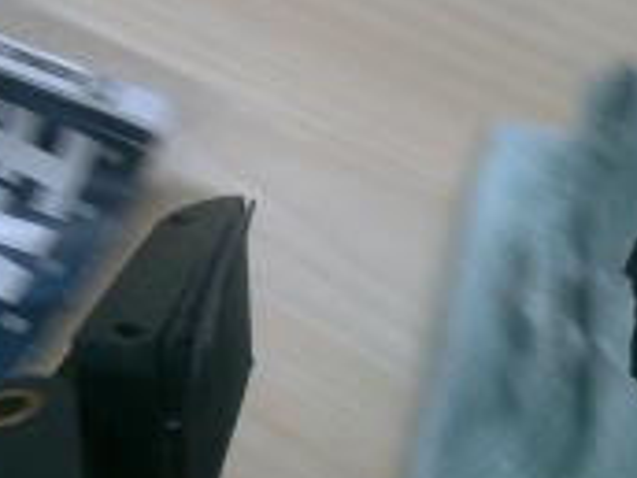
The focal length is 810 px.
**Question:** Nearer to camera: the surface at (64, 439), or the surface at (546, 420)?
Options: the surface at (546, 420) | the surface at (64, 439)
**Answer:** the surface at (64, 439)

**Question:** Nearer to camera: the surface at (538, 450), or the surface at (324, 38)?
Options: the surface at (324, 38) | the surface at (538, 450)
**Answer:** the surface at (538, 450)

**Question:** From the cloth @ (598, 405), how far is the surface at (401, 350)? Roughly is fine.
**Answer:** 4 centimeters

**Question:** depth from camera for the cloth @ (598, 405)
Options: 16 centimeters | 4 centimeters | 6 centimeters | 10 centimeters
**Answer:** 16 centimeters

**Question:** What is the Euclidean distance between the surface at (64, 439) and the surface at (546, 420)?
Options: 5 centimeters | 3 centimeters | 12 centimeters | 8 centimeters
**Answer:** 12 centimeters

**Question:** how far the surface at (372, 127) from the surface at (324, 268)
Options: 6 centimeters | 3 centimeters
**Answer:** 3 centimeters

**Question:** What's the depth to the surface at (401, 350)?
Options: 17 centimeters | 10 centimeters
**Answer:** 17 centimeters

